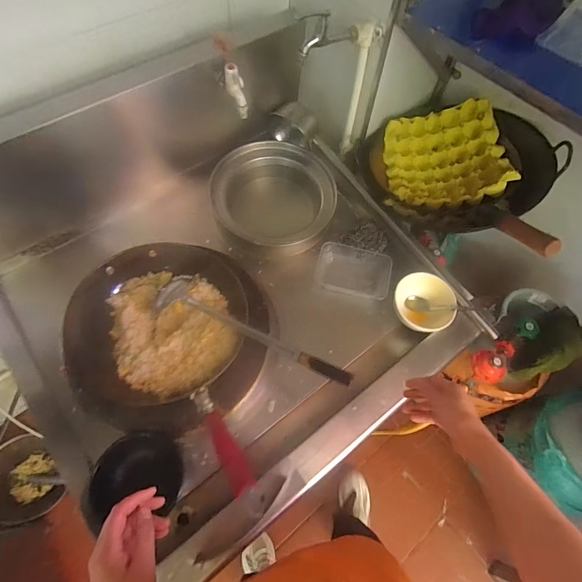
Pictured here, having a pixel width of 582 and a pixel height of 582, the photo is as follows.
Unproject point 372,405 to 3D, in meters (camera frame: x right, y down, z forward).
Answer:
(0.168, 0.236, 0.755)

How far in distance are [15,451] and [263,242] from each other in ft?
4.092

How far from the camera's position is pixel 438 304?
827 millimetres

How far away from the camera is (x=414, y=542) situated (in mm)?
1282

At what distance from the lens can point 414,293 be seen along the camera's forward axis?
824 millimetres

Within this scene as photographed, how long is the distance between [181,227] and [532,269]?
1101mm

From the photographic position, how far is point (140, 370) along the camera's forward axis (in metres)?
0.673

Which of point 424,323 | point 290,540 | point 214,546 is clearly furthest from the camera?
point 290,540

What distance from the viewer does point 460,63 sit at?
0.961 meters

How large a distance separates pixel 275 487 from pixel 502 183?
791mm

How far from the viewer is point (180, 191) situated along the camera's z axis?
934mm

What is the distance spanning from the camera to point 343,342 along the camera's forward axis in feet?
2.891

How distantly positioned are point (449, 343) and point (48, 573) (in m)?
1.218

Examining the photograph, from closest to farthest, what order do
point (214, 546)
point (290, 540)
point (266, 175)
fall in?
point (214, 546)
point (266, 175)
point (290, 540)

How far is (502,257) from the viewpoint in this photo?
1259mm

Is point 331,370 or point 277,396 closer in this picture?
point 331,370

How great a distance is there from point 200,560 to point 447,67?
48.31 inches

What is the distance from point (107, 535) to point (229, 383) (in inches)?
12.90

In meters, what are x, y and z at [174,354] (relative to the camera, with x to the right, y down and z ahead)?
(-0.220, 0.120, 0.693)

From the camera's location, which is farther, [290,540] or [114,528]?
[290,540]

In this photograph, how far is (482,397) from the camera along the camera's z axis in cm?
102.7

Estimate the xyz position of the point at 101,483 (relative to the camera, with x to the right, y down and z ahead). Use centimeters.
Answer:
(-32.2, 32.7, 62.6)

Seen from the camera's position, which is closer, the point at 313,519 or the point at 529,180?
the point at 529,180
